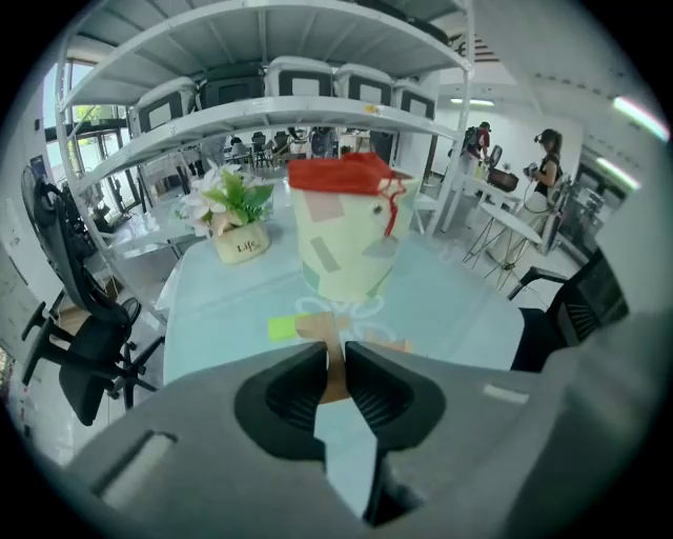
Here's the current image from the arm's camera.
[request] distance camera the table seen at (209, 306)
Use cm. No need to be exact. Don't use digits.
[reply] Twenty-three centimetres
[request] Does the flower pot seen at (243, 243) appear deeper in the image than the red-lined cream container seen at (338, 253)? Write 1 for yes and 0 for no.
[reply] 1
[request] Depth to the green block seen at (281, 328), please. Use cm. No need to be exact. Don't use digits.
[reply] Twenty-one centimetres
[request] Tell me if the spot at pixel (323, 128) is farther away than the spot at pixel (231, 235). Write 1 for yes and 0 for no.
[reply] 1
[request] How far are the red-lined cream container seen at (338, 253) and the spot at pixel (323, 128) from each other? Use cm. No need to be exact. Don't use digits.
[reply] One hundred twenty-seven centimetres
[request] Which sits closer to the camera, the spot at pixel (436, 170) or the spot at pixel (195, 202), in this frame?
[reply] The spot at pixel (195, 202)
